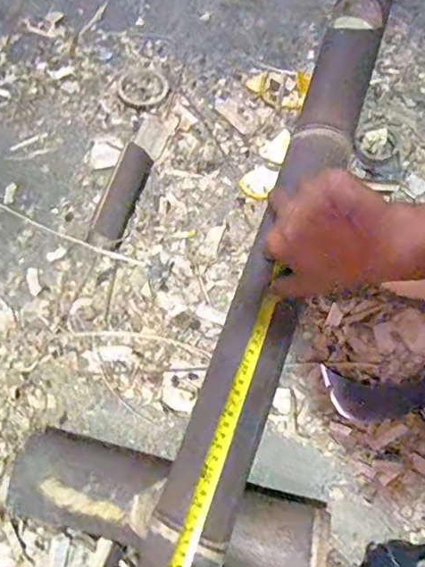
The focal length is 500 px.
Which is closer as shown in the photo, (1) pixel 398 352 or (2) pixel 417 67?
(1) pixel 398 352

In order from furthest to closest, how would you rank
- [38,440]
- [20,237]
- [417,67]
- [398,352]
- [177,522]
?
[417,67] > [20,237] > [398,352] > [38,440] > [177,522]

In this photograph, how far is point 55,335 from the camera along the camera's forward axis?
0.590 m

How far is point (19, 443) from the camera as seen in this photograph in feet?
1.780

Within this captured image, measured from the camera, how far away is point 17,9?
0.799 meters

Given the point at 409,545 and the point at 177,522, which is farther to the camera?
the point at 409,545

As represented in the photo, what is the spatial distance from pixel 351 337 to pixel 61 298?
1.152ft

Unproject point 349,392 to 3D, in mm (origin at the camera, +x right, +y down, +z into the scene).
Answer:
(154, 123, 568)

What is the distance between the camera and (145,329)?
0.592 meters

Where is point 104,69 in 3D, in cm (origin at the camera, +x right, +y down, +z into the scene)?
(-16.2, -32.3, 75.4)

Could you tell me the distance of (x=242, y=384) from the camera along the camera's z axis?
0.461 m

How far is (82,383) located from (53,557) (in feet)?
0.572

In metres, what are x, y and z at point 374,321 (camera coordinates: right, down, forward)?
(0.191, 0.045, 0.594)

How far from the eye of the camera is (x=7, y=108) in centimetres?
73.7

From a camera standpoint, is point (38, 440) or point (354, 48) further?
point (354, 48)

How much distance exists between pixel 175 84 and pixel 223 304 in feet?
1.159

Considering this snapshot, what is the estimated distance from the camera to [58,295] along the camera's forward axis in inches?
24.26

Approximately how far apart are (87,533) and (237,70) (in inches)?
25.29

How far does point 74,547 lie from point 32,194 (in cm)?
43.5

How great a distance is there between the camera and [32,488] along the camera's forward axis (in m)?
0.477

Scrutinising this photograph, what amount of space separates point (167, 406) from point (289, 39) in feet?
1.924

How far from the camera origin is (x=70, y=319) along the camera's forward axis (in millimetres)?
593

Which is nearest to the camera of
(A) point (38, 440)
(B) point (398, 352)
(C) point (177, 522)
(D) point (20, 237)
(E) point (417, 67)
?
(C) point (177, 522)
